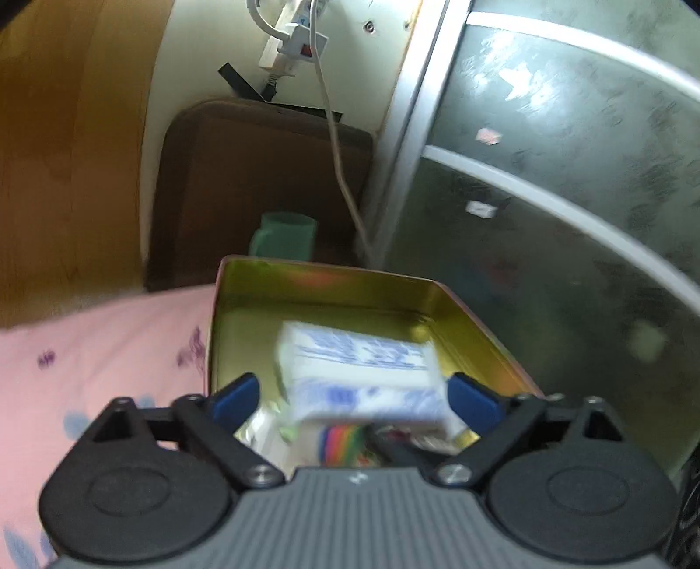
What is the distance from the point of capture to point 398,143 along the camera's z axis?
547mm

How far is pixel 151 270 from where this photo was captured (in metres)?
0.401

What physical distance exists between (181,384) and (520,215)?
0.493 metres

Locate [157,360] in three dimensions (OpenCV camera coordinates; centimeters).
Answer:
(-20.5, 6.2, 28.3)

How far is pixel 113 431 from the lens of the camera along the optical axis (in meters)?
0.070

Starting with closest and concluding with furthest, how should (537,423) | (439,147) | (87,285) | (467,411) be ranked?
1. (537,423)
2. (467,411)
3. (87,285)
4. (439,147)

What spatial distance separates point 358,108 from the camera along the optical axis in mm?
506

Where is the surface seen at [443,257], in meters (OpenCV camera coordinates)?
(0.147, -0.074, 0.547)

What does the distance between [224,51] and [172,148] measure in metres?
0.144

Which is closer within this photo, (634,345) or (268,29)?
(268,29)

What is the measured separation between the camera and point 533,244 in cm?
43.3

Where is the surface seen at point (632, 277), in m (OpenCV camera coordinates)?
(0.383, -0.032, 0.332)

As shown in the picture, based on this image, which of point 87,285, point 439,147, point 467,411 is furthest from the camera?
point 439,147

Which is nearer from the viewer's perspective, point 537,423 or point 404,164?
point 537,423

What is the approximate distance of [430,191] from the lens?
53.9 cm

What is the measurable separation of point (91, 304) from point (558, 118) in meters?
0.704

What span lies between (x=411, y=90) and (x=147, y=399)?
60.9 cm

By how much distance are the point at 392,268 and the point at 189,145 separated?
0.423m

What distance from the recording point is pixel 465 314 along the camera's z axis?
42.1cm

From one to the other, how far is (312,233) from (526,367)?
402 mm

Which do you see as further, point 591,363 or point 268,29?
point 591,363

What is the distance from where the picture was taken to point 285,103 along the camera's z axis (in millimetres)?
409

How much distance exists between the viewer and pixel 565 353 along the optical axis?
1.382 feet
